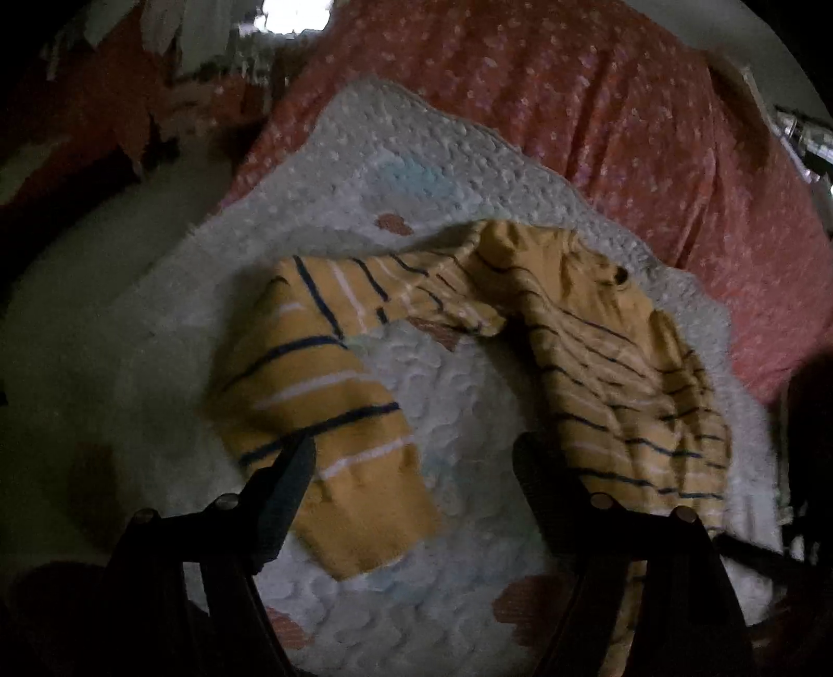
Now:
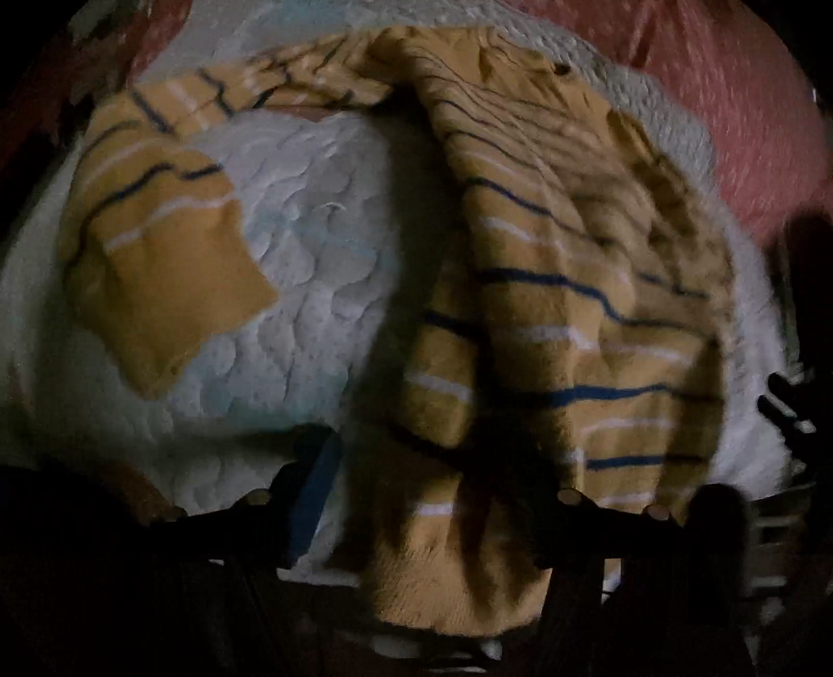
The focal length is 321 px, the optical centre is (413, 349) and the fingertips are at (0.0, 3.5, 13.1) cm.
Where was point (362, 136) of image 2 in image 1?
[490, 382]
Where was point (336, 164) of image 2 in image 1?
[477, 415]
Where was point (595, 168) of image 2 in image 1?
[639, 394]
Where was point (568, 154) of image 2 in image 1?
[621, 388]
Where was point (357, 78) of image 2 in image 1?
[477, 298]
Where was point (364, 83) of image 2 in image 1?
[485, 309]
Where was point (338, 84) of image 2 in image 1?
[465, 305]
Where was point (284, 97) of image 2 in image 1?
[423, 311]
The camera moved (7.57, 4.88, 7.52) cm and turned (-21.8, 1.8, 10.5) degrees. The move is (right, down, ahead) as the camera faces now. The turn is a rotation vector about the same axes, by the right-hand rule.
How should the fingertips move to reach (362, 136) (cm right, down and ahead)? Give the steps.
Same point in image 1: (490, 382)
Lens distortion: too large to triangulate
Depth by eye ≈ 15.8 cm
Right of the camera ≈ -3.0 cm
Down from the camera ≈ -12.7 cm
Offset = (right, down, depth) - fingertips = (-3.0, -12.7, 15.8) - (0.0, 3.5, 13.1) = (-3.0, -16.2, 2.7) cm
Between the fingers? no
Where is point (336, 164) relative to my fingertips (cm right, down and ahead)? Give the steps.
Same point in image 1: (477, 415)
Lens distortion: too large to triangulate
Depth by eye ≈ 14.1 cm
Right of the camera ≈ -4.0 cm
Down from the camera ≈ -9.5 cm
Offset = (right, down, depth) - fingertips = (-4.0, -9.5, 14.1) - (0.0, 3.5, 13.1) = (-4.0, -13.0, 1.0) cm
Between the fingers? no
